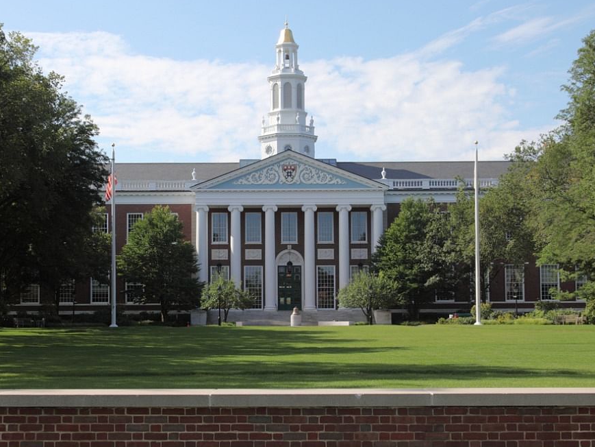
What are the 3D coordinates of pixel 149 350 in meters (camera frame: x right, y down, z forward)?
(-4.44, 3.82, 29.48)

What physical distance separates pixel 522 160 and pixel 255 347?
4157 cm

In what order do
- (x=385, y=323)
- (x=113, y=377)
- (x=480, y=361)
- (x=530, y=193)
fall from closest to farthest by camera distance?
(x=113, y=377) → (x=480, y=361) → (x=530, y=193) → (x=385, y=323)

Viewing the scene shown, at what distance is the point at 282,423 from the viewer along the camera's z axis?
11.7m

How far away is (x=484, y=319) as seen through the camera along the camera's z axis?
67.5 metres

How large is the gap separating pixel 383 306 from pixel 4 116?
42636 millimetres

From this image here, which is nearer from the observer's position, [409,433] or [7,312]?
[409,433]

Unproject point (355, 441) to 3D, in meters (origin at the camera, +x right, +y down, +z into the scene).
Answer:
(0.68, 2.59, 11.73)

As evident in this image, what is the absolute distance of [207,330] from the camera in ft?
164

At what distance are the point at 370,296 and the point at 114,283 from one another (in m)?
21.9

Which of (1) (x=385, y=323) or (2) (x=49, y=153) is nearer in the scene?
(2) (x=49, y=153)

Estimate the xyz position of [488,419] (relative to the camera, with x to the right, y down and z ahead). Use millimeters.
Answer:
(2259, 2313, 11717)

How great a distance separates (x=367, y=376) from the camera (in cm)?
1900

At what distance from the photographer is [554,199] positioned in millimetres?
51443

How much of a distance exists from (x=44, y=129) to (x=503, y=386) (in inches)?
1130

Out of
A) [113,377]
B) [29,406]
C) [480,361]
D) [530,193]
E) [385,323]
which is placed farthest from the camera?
[385,323]

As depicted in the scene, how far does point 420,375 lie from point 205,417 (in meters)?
8.29

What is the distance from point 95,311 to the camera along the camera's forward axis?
75.9 metres

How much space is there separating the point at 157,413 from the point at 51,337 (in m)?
30.4

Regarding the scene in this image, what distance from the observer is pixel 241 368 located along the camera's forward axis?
69.7ft

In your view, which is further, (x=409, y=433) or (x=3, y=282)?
(x=3, y=282)

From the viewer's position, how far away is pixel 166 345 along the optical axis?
33112 millimetres

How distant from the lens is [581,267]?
66.1m
